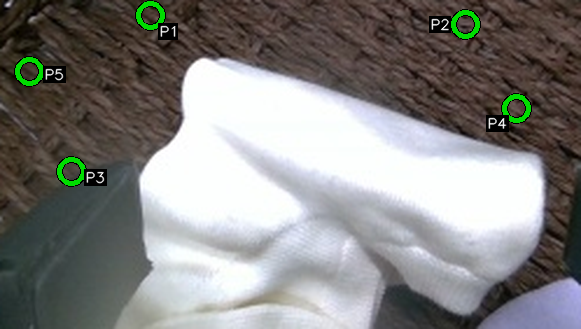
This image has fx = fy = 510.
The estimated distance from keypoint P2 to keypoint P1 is 10.3 centimeters.
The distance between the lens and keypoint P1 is 16.7 centimeters.
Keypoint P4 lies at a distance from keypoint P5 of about 15.5 centimeters.
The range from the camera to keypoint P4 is 15.4 centimeters.
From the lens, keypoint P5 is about 16.5 centimeters away.
